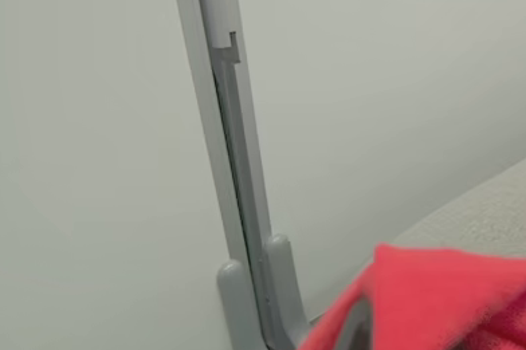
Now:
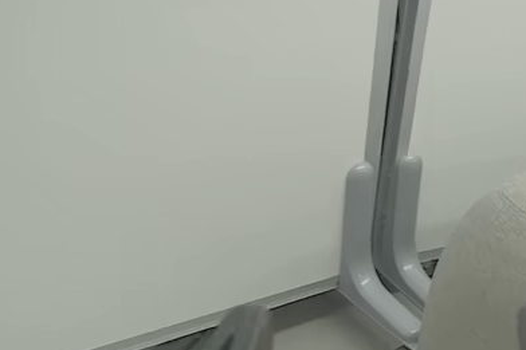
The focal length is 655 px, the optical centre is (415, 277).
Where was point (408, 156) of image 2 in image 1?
[273, 237]
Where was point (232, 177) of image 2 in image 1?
[98, 324]
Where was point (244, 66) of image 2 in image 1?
[77, 216]
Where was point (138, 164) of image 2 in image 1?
out of view
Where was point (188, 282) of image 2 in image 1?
out of view
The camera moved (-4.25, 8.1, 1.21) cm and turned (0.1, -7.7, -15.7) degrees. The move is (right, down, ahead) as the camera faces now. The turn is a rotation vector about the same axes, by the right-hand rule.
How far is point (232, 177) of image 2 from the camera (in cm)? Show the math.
Match in image 1: (98, 324)
Lens distortion: small
Without the rotation = (98, 324) rotated by (-0.1, 7.7, 15.7) degrees = (199, 251)
Shift in y = 251 - 177 = 74 px
Pixels from centre = 251 - 277 = -26 px
Depth = (focal length · move down - pixels from centre · move ahead) / shift = (655 · 8.1 - (-26) · 1.21) / 74 = (5305.5 - (-31.46)) / 74 = 5336.96 / 74 = 72.1 cm
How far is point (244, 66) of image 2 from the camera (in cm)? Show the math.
Match in image 1: (77, 216)
Lens distortion: small
Without the rotation = (77, 216) rotated by (-0.1, 7.7, 15.7) degrees = (208, 148)
Shift in y = 148 - 66 = 82 px
Pixels from centre = 148 - 277 = -129 px
Depth = (focal length · move down - pixels from centre · move ahead) / shift = (655 · 8.1 - (-129) · 1.21) / 82 = (5305.5 - (-156.09)) / 82 = 5461.59 / 82 = 66.6 cm
